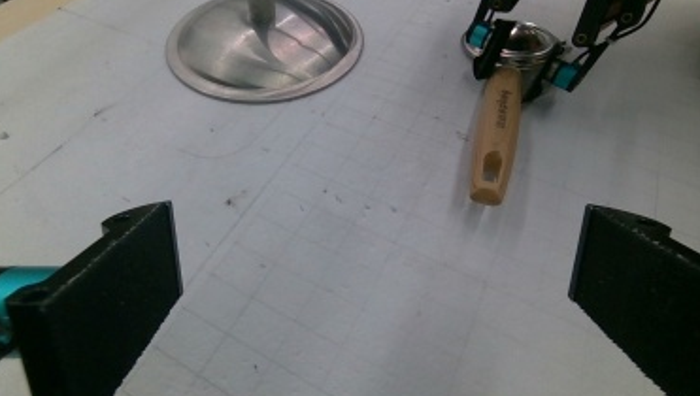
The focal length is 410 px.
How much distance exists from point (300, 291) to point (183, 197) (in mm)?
87

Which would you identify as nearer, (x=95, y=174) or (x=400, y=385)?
(x=400, y=385)

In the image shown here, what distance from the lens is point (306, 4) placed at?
1.097 ft

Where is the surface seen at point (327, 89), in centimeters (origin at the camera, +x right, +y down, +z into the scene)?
(-1.6, -7.5, 28.2)

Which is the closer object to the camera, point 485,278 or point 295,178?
point 485,278

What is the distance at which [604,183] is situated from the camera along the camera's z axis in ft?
0.80

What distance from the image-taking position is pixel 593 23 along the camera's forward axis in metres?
0.23

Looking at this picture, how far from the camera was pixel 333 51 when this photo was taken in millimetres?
302

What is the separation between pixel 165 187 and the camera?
0.743 feet

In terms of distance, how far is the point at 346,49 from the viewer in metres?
0.30

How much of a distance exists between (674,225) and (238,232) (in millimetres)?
235

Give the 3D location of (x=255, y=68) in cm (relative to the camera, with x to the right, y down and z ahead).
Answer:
(-6.7, -9.1, 28.6)

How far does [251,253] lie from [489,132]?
14.6 cm

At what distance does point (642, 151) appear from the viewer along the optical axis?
26.0 cm

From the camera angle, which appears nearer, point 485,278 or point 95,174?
point 485,278

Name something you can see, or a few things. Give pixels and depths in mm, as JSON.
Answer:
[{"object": "shiny metal bowl", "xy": [527, 42], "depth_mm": 298}, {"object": "light wooden handle", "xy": [499, 131], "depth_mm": 231}]

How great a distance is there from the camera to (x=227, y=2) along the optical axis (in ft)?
1.09

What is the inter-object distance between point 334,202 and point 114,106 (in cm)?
16.5
